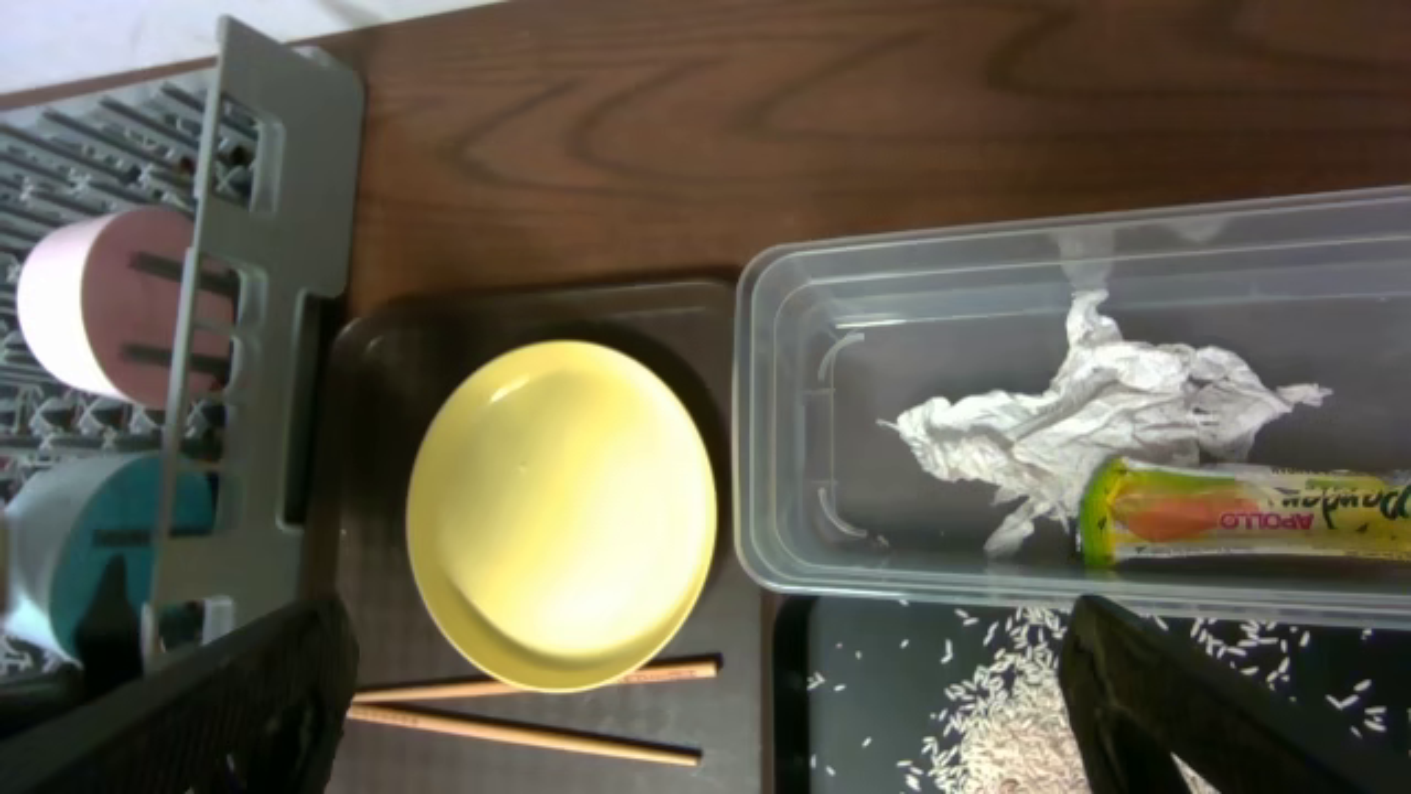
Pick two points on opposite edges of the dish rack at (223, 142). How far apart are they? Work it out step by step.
True size ≈ 30.9 cm
Opposite edges: (181, 76), (181, 603)
Size in pixels = 603 − 76 = 527 px
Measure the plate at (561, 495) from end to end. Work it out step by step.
True size ≈ 18.7 cm
Opposite edges: (561, 342), (561, 691)
Size in pixels = 691 − 342 = 349 px
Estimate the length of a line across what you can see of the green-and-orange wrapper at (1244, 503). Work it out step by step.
True size ≈ 3.5 cm
Opposite edges: (1244, 466), (1244, 554)
Size in pixels = 554 − 466 = 88 px
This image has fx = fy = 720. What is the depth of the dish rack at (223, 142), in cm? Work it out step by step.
Distance = focal length × true size ÷ size in pixels = 720 × 30.9 ÷ 527 = 42.2 cm
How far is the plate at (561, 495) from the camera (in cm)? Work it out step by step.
Distance = focal length × true size ÷ size in pixels = 720 × 18.7 ÷ 349 = 38.6 cm
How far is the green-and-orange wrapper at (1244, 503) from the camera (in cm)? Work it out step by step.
Distance = focal length × true size ÷ size in pixels = 720 × 3.5 ÷ 88 = 28.6 cm
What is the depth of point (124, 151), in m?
0.474
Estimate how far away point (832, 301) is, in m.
0.335
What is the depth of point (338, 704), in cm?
9.2
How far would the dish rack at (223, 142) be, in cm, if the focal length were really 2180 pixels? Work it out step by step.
Distance = focal length × true size ÷ size in pixels = 2180 × 30.9 ÷ 527 = 127.8 cm
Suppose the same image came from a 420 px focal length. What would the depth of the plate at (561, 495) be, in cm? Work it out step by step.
Distance = focal length × true size ÷ size in pixels = 420 × 18.7 ÷ 349 = 22.5 cm
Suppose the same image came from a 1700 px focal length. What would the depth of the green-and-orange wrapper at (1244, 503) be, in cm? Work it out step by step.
Distance = focal length × true size ÷ size in pixels = 1700 × 3.5 ÷ 88 = 67.6 cm
